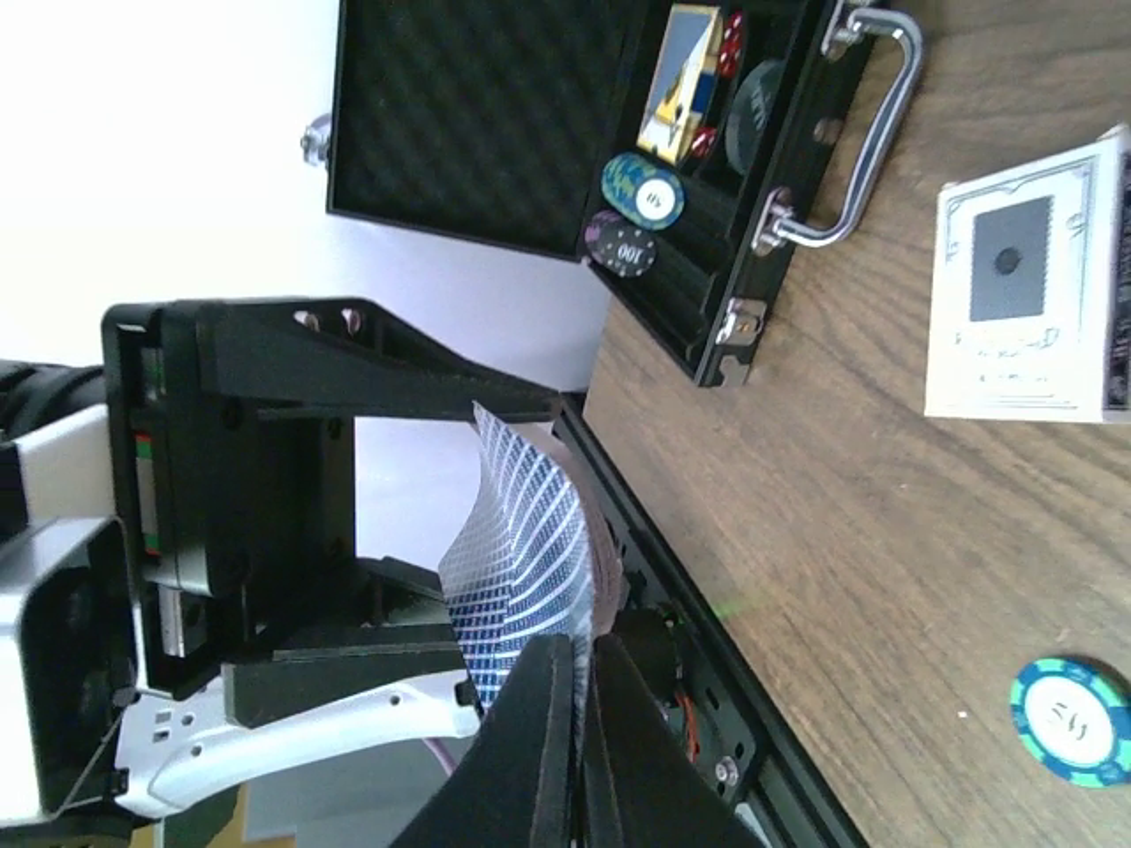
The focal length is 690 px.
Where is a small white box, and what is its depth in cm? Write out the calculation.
Pixel: (1031, 295)
Edges: (1028, 165), (1028, 419)
Apparent size = 419 - 165 = 254 px
Actual size ~ 8.8 cm
Depth = focal length * actual size / apparent size = 690 * 8.8 / 254 = 23.9 cm
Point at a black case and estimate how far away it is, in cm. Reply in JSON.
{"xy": [485, 113], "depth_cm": 51.7}
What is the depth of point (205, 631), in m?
0.177
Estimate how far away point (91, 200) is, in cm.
51.1
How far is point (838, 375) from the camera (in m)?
0.343
